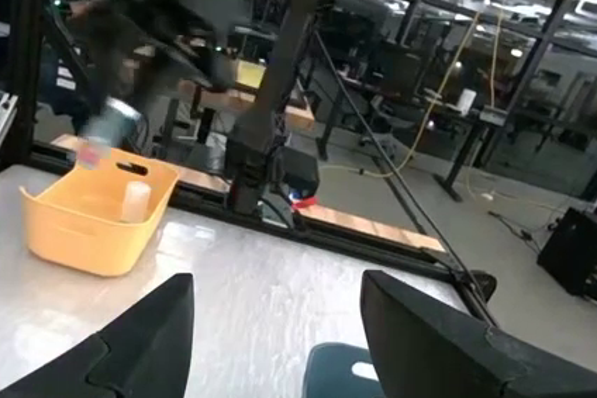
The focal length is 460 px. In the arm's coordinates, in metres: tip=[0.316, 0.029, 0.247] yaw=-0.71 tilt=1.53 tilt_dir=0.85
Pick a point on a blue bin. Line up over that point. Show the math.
Blue bin: at (338, 391)
Going straight down, the gripper lands: below the picture
Gap right in the picture ~ 0.136 m
Gap up in the picture ~ 0.217 m
Picture right, in the arm's axes = (cos(yaw), sin(yaw)) = (cos(-0.71), sin(-0.71)) = (0.758, -0.652)
Picture up, in the arm's axes = (-sin(yaw), cos(yaw)) = (0.652, 0.758)
Move = gap right * picture right + gap up * picture up = 0.136 * (0.758, -0.652) + 0.217 * (0.652, 0.758) = (0.245, 0.076) m
Target = tip + move = (0.316, 0.029) + (0.245, 0.076) = (0.561, 0.105) m
Distance to move = sqrt(0.245**2 + 0.076**2) = 0.257 m
Lined up before the move (within 0.02 m)? 0.257 >= 0.02, so no
